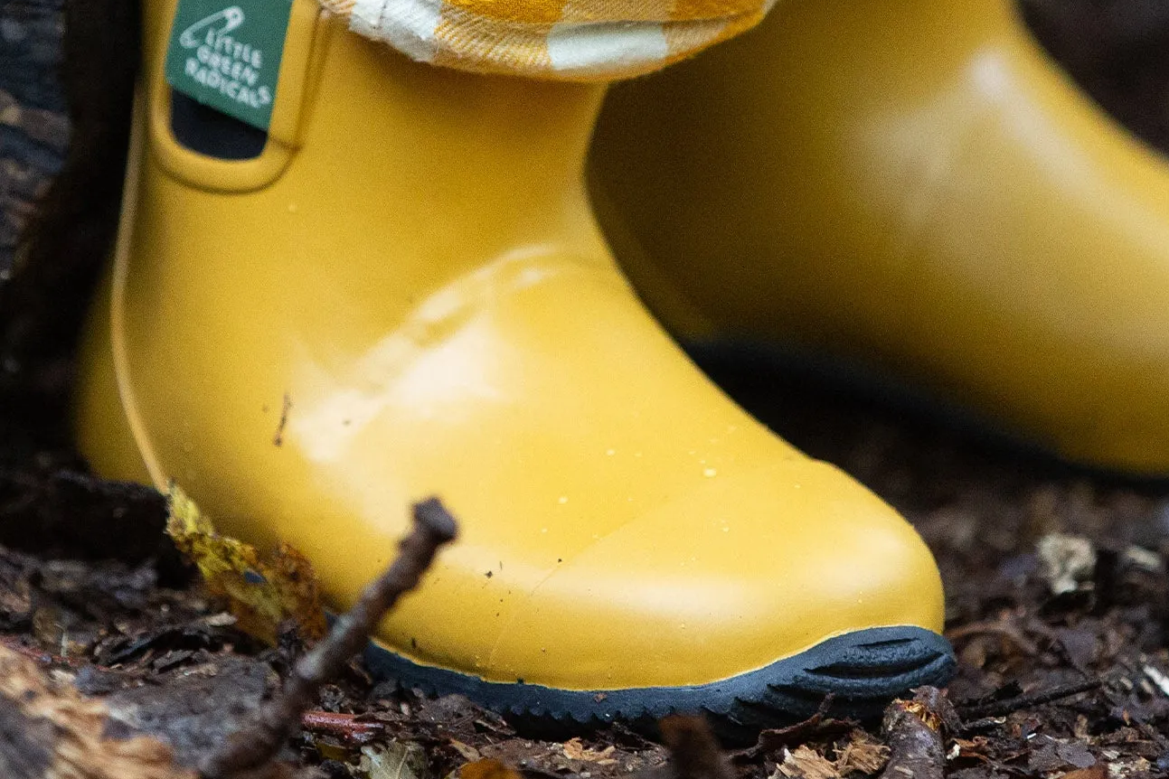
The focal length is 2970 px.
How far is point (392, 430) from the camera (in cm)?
55.8
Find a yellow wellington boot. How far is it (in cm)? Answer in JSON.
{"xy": [441, 330], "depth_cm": 56.9}
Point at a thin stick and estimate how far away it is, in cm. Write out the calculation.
Position in the image: (335, 648)
Edge pixels: (221, 778), (447, 511)
Size in the image = √((447 − 221)² + (778 − 511)²) = 350 px
True size ≈ 5.5 cm
Distance from the camera = focal length × true size ÷ size in the image = 2970 × 5.5 ÷ 350 = 46.7 cm
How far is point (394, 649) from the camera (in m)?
0.55
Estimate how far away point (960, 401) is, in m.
0.72
